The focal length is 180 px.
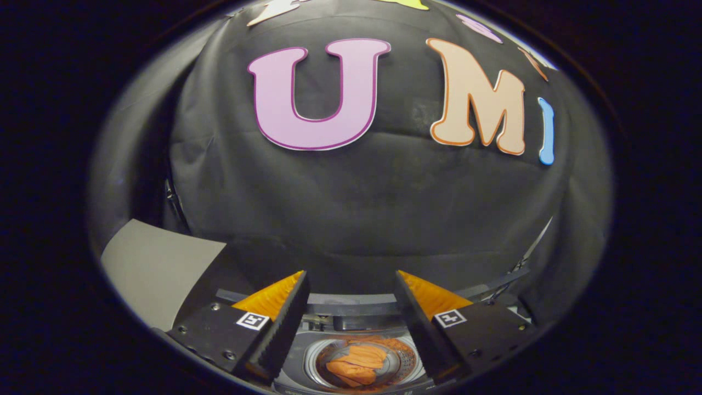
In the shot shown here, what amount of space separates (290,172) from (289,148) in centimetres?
6.0

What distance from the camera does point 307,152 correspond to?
33.9 cm

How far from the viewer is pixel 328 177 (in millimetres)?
365

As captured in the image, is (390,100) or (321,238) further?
(321,238)

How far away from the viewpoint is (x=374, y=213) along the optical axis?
1.332 feet

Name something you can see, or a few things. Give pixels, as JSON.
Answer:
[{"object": "orange garment", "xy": [359, 363]}, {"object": "washing machine", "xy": [351, 334]}, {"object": "grey flat panel", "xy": [159, 269]}]

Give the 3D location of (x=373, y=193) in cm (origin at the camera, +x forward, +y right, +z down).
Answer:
(38.2, 3.5, -2.6)

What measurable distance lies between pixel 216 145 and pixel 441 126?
0.525 m

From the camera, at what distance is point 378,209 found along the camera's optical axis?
0.401 metres

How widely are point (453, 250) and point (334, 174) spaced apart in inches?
16.35

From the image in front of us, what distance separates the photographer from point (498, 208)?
39.4cm

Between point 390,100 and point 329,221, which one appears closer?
point 390,100

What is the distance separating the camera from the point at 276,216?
40.9 cm

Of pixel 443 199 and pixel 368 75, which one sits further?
pixel 443 199

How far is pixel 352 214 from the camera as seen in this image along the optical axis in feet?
1.334

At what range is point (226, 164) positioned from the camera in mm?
354

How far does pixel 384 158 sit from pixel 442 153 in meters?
0.128

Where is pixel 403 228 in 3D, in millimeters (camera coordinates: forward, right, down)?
(426, 116, 67)
